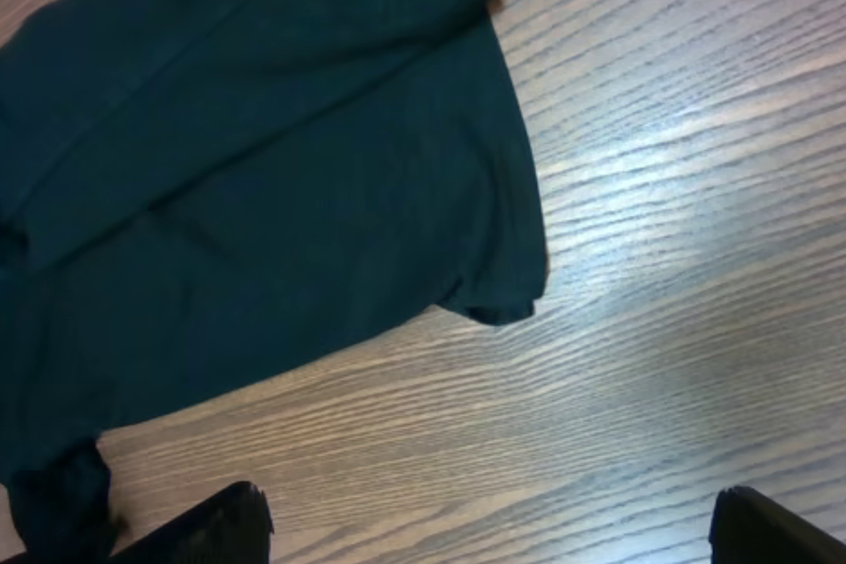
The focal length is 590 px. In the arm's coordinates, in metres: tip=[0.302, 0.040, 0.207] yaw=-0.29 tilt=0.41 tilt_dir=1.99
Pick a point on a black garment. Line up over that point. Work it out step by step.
Black garment: pixel (228, 166)
Where the gripper would land: (606, 322)
Offset right in the image ~ -0.229 m
Offset up in the image ~ 0.085 m
Image right, in the arm's axes = (cos(yaw), sin(yaw)) = (cos(-0.29), sin(-0.29)) = (0.958, -0.286)
Image up, in the arm's axes = (-sin(yaw), cos(yaw)) = (0.286, 0.958)
Move = offset right * image right + offset up * image up = -0.229 * (0.958, -0.286) + 0.085 * (0.286, 0.958) = (-0.195, 0.147) m
Goal = tip + move = (0.302, 0.040) + (-0.195, 0.147) = (0.107, 0.187) m
Length of the move = sqrt((-0.195)**2 + 0.147**2) = 0.244 m
Already lined up (within 0.02 m)? 0.244 >= 0.02, so no
